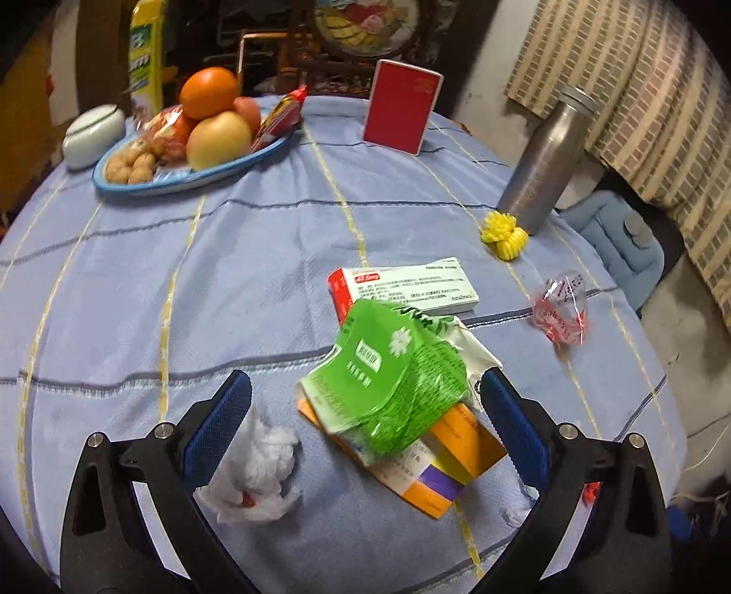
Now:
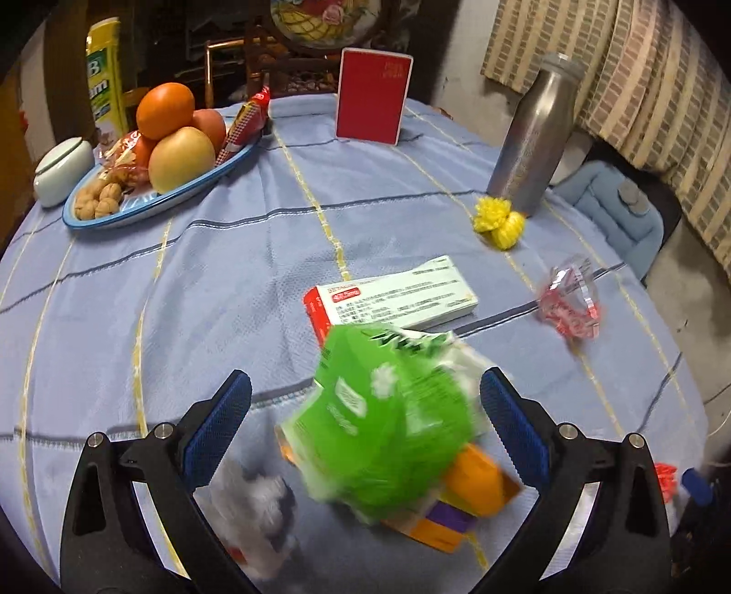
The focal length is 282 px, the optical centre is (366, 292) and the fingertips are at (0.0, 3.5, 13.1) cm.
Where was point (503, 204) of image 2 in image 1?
[509, 220]
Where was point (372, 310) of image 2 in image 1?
[388, 293]
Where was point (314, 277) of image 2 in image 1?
[337, 262]
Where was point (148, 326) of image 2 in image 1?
[180, 287]
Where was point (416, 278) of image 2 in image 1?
[428, 272]
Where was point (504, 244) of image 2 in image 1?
[507, 255]
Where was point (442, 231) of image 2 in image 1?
[453, 237]
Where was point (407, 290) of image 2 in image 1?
[420, 281]
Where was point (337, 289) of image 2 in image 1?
[360, 273]
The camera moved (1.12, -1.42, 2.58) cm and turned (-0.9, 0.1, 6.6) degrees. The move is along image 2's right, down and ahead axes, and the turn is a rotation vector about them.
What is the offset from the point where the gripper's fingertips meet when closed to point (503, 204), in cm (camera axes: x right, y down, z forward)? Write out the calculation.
In image 1: (509, 220)
Lens distortion: too large to triangulate
Depth ≈ 23.3 cm
Right of the camera ≈ 12.9 cm
Down from the camera ≈ -8.2 cm
Offset = (right, down, depth) − fingertips = (12.9, -8.2, 23.3) − (0.0, 3.5, 13.1) = (12.9, -11.7, 10.2) cm
Between the fingers? no
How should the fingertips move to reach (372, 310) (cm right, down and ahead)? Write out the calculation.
In image 1: (388, 293)
Lens distortion: small
Corrected for the turn = (388, 293) rotated by (0.9, -0.1, -6.6) degrees = (387, 286)
Disparity in y = 286 − 310 = -24 px
Pixels from centre = 286 − 292 = -6 px
Depth = (focal length × move down − pixels from centre × move ahead) ÷ disparity = (282 × (-1.42) − (-6) × 2.58) ÷ (-24) = (-400.44 − (-15.48)) ÷ (-24) = -384.96 ÷ (-24) = 16.0 cm
Right of the camera = (x − centre x) × depth ÷ focal length = (372 − 366) × 16.0 ÷ 282 = 0.3 cm
Down from the camera = (y − centre y) × depth ÷ focal length = (310 − 292) × 16.0 ÷ 282 = 1.0 cm
Offset = (right, down, depth) − fingertips = (0.3, 1.0, 16.0) − (0.0, 3.5, 13.1) = (0.3, -2.5, 2.9) cm
Between the fingers? no
